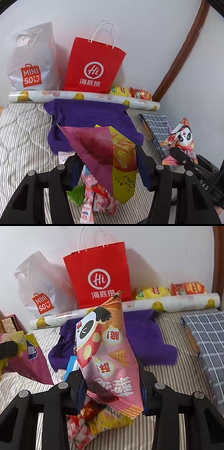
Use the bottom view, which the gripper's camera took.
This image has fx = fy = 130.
The span of the pink panda snack bag at <109, 352> from edge to edge is 3.9 cm.
